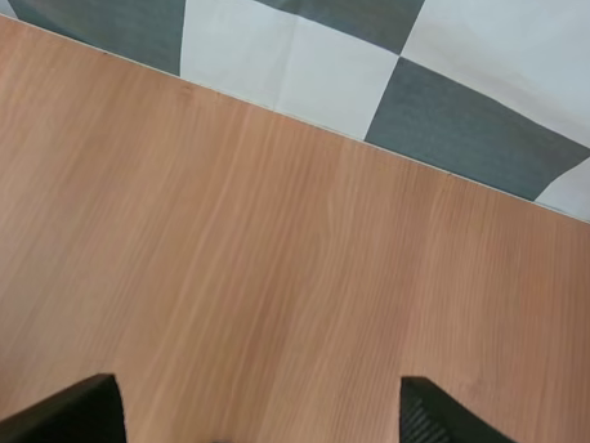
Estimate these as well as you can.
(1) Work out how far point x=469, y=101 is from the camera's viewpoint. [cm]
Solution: Around 36.1 cm.
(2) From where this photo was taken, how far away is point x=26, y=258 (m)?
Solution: It's roughly 0.335 m from the lens.
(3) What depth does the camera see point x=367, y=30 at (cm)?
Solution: About 34.8 cm.
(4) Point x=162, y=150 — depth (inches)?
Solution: 15.1 in, roughly.
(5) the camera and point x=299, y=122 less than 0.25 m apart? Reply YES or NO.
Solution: NO
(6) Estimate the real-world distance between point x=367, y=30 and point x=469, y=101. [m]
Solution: About 0.089 m.
